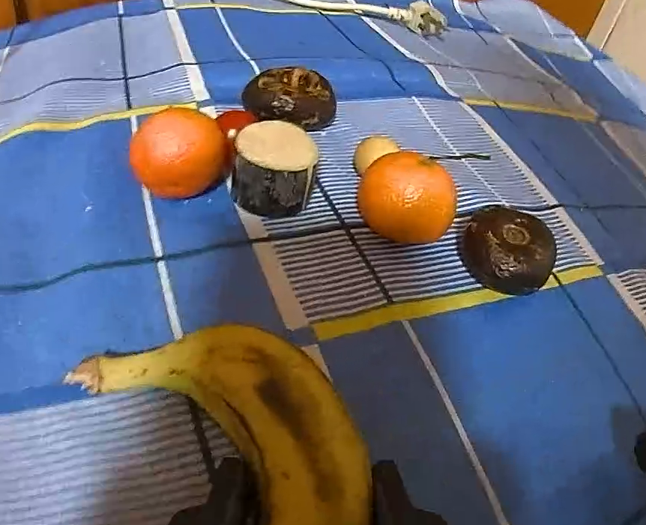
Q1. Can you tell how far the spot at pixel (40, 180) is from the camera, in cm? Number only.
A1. 18.0

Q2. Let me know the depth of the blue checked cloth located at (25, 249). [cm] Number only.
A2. 15.4

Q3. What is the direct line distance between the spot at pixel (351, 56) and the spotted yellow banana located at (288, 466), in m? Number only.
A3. 0.292

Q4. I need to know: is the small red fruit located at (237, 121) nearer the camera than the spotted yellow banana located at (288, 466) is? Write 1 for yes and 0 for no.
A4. 0

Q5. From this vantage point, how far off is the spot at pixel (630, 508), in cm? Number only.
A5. 12.5

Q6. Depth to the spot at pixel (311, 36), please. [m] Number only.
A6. 0.326

